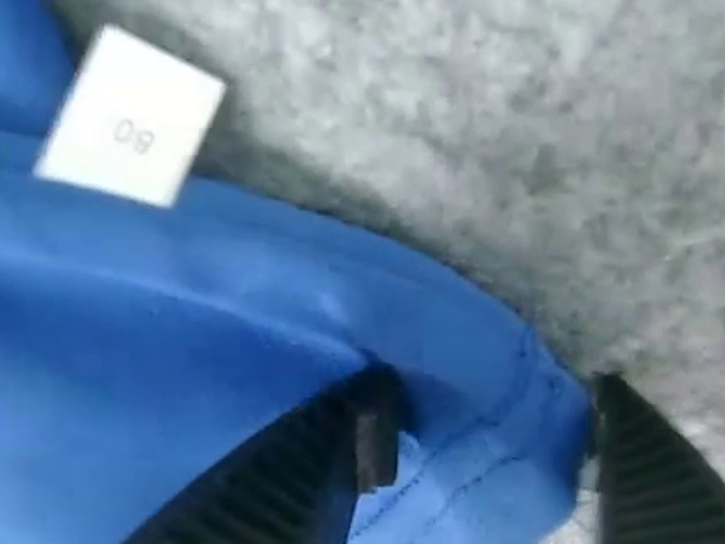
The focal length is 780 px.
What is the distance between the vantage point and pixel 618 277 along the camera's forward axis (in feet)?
0.334

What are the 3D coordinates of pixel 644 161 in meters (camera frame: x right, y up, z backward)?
(0.034, 0.013, -0.090)

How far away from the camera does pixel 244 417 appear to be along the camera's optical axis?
0.113 metres

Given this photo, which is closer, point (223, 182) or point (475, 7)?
point (475, 7)

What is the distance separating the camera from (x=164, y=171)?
96 mm

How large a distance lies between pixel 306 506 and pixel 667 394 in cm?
5.7

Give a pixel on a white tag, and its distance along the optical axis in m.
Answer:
[132,114], 0.092 m

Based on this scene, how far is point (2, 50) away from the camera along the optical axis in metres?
0.086

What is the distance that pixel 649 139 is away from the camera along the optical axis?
0.088 meters

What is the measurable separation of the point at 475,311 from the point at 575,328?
17 millimetres

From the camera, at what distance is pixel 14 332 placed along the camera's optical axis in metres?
0.100

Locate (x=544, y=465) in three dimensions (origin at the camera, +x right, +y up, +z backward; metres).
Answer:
(0.027, -0.028, -0.112)

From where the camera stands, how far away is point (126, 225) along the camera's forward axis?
95 mm

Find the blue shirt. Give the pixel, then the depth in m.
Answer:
(90, 389), 0.106 m

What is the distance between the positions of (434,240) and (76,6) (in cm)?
5.0

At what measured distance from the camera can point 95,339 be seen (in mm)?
103

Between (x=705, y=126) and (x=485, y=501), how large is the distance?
63 mm

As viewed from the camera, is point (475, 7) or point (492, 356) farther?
point (492, 356)
